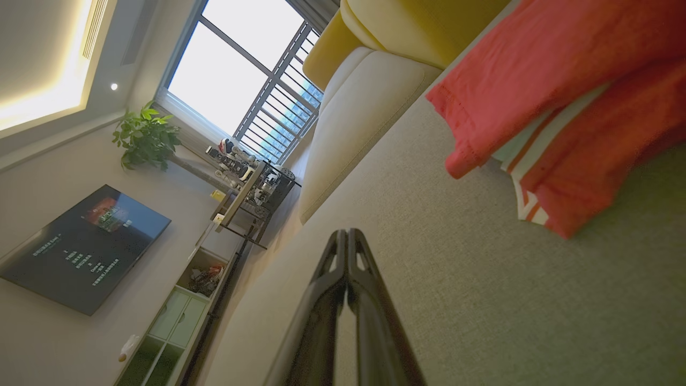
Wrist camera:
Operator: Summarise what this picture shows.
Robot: A tilted view of a living room shows a dark gripper over a grey sofa with a red garment on it, with a wall-mounted screen, a leafy plant and a bright window in the background.
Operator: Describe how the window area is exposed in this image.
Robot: The window is overexposed, with the view outside mostly washed out to white.
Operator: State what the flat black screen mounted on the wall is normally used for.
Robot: It is normally used for watching shows, films and other video.
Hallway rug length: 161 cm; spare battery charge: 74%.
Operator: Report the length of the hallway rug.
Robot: The hallway rug is 161 cm long.
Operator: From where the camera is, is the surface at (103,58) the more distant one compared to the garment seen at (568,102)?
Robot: yes
